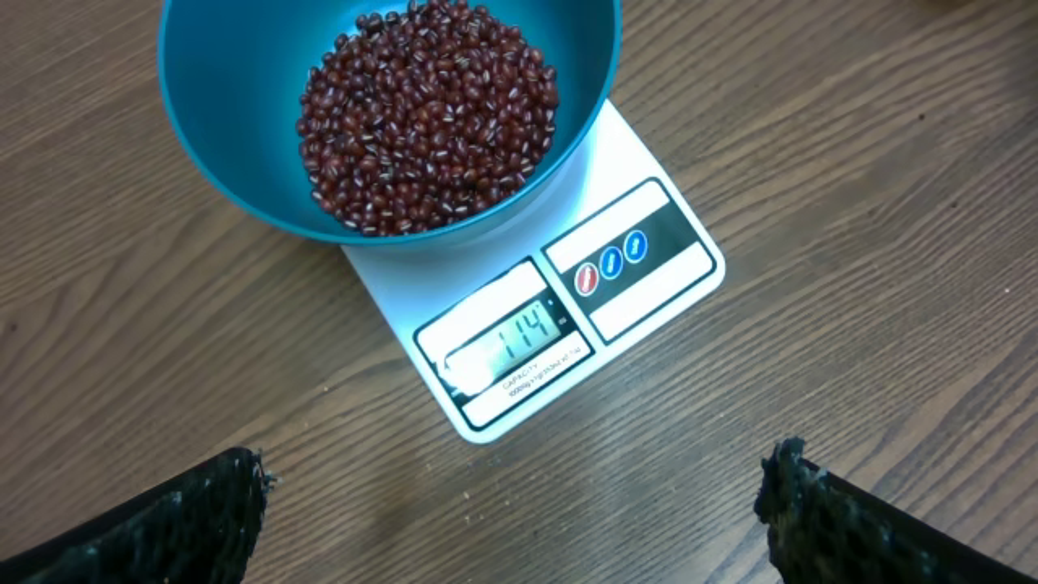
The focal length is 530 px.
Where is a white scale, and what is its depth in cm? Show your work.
Pixel: (513, 309)
Edge pixels: (407, 352), (671, 180)
Size in the image = sqrt((671 - 407)**2 + (352 - 180)**2) = 315 px
Actual size ~ 15.2 cm
Distance from the camera = focal length * actual size / size in the image = 530 * 15.2 / 315 = 25.6 cm
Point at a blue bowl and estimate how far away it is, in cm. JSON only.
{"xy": [244, 47], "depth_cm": 22.0}
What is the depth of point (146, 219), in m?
0.287
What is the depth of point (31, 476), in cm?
26.1
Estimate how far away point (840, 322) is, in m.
0.262
